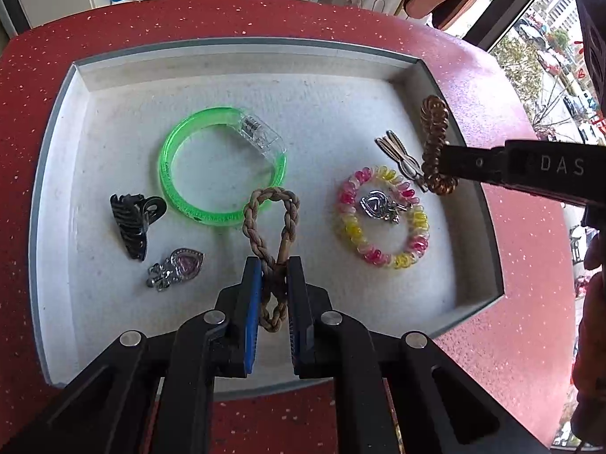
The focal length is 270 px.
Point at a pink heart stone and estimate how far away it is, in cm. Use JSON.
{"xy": [189, 264], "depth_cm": 13.6}
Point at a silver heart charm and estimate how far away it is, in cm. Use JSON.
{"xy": [378, 207], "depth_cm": 16.5}
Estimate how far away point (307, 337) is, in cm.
7.3
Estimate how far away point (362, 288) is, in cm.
15.1
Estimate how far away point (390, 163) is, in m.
0.185
